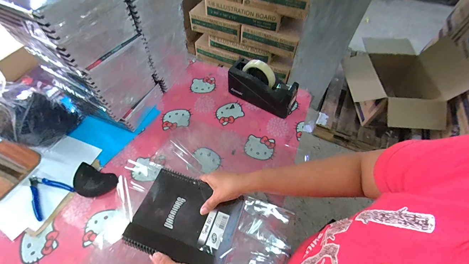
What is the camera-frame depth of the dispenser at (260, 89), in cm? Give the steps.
Opposite edges: (227, 71), (294, 102)
Physical size parallel to the image plane ≈ 21.3 cm
Size in the image = √((294 − 227)² + (102 − 71)²) = 74 px
Focal length ≈ 210 px
Depth = focal length × physical size / size in the image = 210 × 21.3 / 74 = 60.4 cm
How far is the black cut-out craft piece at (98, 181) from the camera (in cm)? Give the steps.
Opposite edges: (75, 171), (116, 187)
Physical size parallel to the image plane ≈ 10.4 cm
Size in the image = √((116 − 75)² + (187 − 171)²) = 44 px
Depth = focal length × physical size / size in the image = 210 × 10.4 / 44 = 49.6 cm
